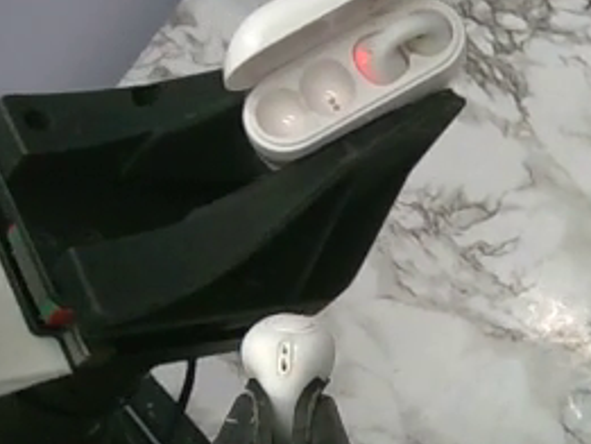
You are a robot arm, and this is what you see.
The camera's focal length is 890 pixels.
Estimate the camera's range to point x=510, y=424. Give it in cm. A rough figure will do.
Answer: 47 cm
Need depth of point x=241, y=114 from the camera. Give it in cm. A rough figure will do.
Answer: 26 cm
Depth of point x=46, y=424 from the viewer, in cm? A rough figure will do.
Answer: 29 cm
